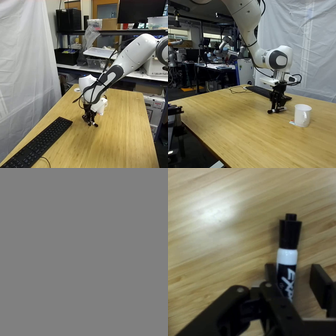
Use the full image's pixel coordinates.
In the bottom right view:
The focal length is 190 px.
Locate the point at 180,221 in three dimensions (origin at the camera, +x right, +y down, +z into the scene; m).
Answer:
(-0.060, -0.025, 0.163)

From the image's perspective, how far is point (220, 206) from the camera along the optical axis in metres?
0.160

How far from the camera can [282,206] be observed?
0.158 meters

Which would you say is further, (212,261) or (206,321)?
(212,261)

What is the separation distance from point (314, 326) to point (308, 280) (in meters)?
0.083

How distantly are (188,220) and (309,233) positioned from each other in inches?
4.02

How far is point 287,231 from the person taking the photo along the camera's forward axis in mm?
143

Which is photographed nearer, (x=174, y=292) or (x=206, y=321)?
(x=206, y=321)

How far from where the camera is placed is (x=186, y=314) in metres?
0.180

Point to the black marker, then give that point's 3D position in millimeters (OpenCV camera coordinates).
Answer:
[288,256], at (28, 3, 146)

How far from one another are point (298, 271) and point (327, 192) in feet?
0.229

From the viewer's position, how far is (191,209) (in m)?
0.161

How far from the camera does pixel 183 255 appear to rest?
169 millimetres

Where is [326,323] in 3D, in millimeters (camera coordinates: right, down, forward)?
(37, 35, 92)

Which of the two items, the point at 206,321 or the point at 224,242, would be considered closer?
the point at 206,321

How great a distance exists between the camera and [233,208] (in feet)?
0.525

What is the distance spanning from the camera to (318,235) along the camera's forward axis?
0.532ft
